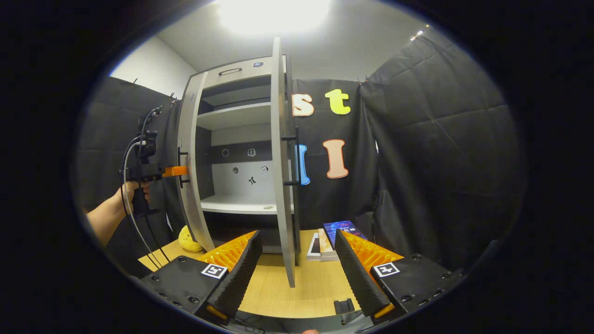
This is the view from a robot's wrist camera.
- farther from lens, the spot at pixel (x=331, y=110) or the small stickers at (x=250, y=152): the spot at pixel (x=331, y=110)
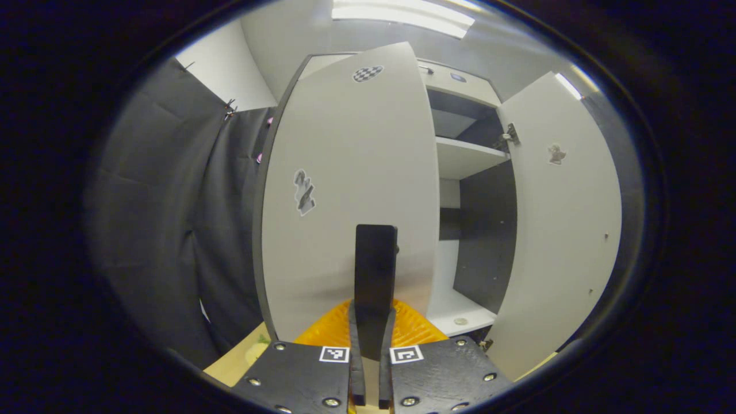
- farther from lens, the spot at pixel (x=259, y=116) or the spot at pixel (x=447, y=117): the spot at pixel (x=259, y=116)
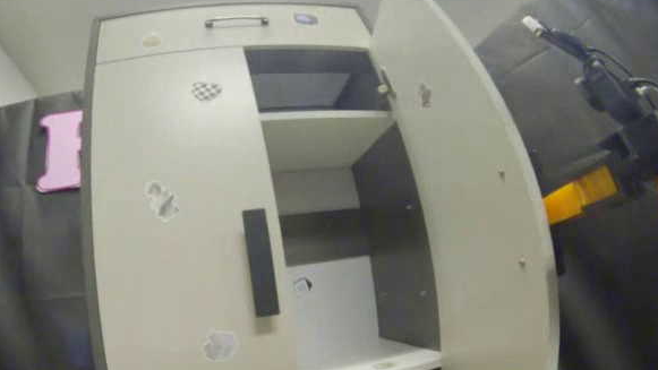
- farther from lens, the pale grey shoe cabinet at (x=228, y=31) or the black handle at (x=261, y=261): the pale grey shoe cabinet
